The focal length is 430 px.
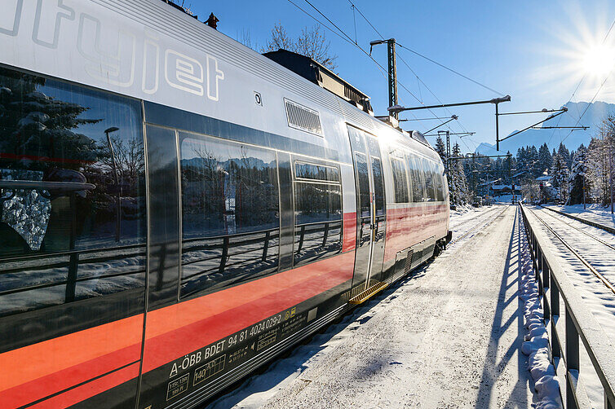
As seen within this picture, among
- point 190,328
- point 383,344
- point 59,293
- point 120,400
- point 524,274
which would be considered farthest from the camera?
point 524,274

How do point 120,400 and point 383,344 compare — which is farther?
point 383,344

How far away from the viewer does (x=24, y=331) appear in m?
2.14

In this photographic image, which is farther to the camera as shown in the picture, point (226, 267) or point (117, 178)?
point (226, 267)

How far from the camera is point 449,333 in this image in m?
6.32

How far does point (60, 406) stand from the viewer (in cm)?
238

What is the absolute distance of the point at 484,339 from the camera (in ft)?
20.0

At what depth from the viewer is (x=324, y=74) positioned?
23.4ft

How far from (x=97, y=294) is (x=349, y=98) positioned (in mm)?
6797

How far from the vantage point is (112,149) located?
2.66 metres

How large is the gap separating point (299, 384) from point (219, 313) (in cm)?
147

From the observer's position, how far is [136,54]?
289 centimetres

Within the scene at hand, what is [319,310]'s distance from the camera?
18.8 feet

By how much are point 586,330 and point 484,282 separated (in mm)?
7558

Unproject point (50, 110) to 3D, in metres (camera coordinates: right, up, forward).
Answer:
(-1.48, 0.54, 2.31)

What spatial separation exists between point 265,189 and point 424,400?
2544 millimetres

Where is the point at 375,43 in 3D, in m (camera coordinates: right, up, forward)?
(3.14, 7.55, 19.82)

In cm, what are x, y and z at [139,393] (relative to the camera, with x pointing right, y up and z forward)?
(-117, -131, 294)

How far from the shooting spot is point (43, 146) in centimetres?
223

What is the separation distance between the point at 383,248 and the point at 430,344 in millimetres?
2354

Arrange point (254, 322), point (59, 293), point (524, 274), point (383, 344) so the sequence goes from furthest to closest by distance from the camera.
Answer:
point (524, 274) → point (383, 344) → point (254, 322) → point (59, 293)

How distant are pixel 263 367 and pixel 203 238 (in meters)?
2.37

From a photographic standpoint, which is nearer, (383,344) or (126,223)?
(126,223)
